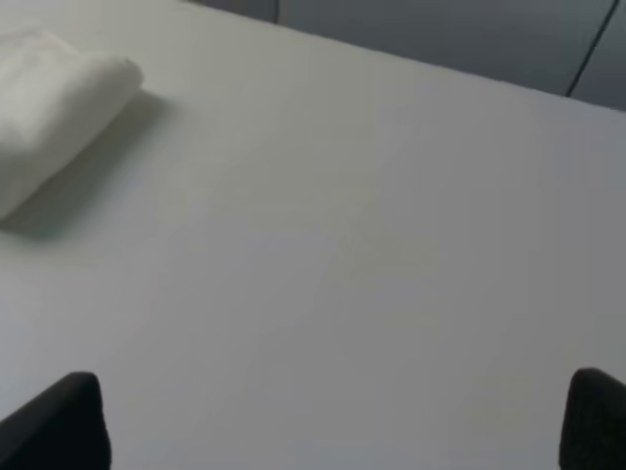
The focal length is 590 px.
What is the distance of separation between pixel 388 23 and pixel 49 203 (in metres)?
0.47

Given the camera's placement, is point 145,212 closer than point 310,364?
No

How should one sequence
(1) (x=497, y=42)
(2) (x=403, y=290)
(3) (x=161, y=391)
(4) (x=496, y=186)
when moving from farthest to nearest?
(1) (x=497, y=42) > (4) (x=496, y=186) > (2) (x=403, y=290) > (3) (x=161, y=391)

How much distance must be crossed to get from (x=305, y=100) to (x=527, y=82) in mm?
334

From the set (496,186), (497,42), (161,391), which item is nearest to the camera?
(161,391)

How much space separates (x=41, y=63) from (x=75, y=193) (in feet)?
0.44

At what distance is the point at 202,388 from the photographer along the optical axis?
1.256 feet

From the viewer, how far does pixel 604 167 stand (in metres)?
0.55

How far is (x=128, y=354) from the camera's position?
39.2cm

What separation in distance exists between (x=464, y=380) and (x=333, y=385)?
0.294 feet

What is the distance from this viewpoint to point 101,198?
46.8cm

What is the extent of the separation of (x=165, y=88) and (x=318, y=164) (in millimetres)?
163

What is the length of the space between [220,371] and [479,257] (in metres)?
0.22

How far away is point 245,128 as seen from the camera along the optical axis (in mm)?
532

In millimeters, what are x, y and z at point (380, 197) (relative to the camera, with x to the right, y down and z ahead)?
(54, -33, 499)

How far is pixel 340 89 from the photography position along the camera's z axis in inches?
22.75

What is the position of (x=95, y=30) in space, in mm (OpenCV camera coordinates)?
(-216, -203, 592)

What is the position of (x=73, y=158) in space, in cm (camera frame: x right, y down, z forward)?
(-19.4, -6.4, 48.4)

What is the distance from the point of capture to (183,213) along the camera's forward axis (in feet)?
1.53

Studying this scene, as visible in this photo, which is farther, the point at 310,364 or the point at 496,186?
the point at 496,186

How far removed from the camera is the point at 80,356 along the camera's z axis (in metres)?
0.39

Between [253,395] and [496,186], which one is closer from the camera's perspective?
[253,395]

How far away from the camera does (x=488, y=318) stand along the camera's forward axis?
1.434ft
